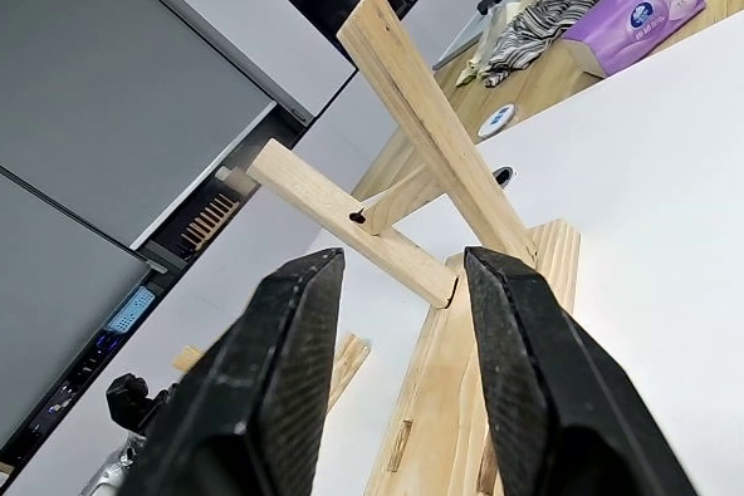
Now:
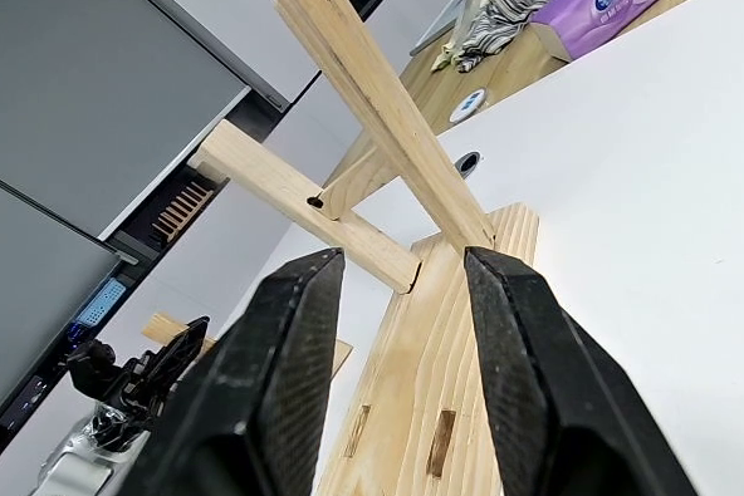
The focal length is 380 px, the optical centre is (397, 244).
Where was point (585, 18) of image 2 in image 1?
[620, 35]
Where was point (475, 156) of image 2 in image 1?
[508, 171]
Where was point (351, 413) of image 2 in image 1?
[392, 428]
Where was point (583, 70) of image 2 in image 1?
[620, 86]
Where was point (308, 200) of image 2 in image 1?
[350, 216]
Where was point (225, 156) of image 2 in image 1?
[273, 173]
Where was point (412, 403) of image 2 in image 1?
[458, 420]
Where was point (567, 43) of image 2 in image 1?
[601, 59]
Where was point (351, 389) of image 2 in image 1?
[390, 404]
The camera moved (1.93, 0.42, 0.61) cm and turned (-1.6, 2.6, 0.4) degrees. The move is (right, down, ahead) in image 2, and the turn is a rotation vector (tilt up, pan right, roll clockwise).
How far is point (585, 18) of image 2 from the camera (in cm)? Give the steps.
In image 1: (620, 35)
Lens distortion: small
Corrected for the turn = (620, 35) rotated by (1.6, -2.6, -0.4) degrees = (599, 25)
Shift in x = 599 - 585 = 14 px
Pixels from centre = 599 - 397 = 202 px
Depth = (focal length * move right - pixels from centre * move ahead) / shift = (380 * 1.93 - 202 * 0.61) / 14 = (733.4 - 123.22) / 14 = 610.18 / 14 = 43.6 cm
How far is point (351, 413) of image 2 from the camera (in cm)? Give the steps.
In image 1: (392, 428)
Lens distortion: small
Corrected for the turn = (392, 428) rotated by (1.6, -2.6, -0.4) degrees = (376, 415)
Shift in x = 376 - 351 = 25 px
Pixels from centre = 376 - 397 = -21 px
Depth = (focal length * move right - pixels from centre * move ahead) / shift = (380 * 1.93 - (-21) * 0.61) / 25 = (733.4 - (-12.81)) / 25 = 746.21 / 25 = 29.8 cm
